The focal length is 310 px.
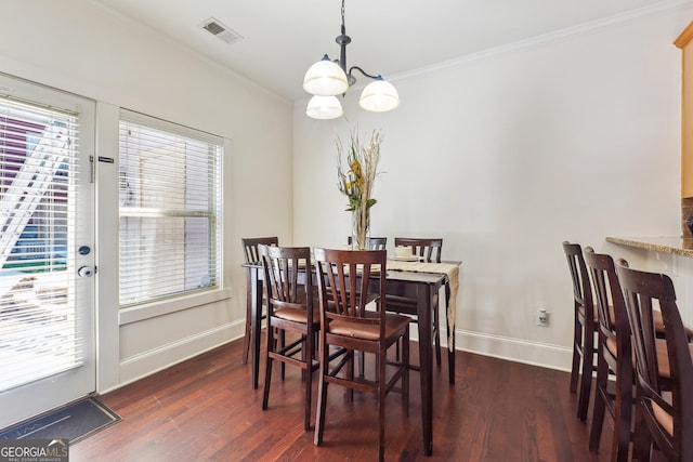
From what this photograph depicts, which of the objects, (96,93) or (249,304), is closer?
(96,93)

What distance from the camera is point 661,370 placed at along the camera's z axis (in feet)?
3.80

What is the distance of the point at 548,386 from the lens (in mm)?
2299

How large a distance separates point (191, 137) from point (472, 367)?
3212 millimetres

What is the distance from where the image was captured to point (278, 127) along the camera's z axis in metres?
3.83

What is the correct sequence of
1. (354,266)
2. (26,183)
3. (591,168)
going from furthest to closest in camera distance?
(591,168) > (26,183) > (354,266)

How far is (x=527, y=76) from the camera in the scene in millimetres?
2701

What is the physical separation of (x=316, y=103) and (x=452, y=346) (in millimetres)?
2003

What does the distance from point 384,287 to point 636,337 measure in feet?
3.12

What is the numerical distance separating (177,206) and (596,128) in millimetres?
3547

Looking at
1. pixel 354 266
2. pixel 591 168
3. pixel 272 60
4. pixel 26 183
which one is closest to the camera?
pixel 354 266

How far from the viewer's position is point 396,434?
5.82 ft

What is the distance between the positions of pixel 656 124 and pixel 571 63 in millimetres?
783

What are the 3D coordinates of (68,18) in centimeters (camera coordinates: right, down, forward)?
(-185, -141, 207)

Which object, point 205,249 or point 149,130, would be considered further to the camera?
point 205,249

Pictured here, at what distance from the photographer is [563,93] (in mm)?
2570

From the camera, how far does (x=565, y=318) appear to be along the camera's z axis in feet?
8.52

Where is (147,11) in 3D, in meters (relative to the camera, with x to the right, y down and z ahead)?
(-1.48, -1.64, 2.31)

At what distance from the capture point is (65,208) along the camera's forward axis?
2.06 metres

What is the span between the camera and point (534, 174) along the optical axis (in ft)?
8.80

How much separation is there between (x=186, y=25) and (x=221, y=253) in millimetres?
1976

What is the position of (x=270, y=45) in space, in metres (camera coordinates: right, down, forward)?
(-0.68, -1.65, 2.78)
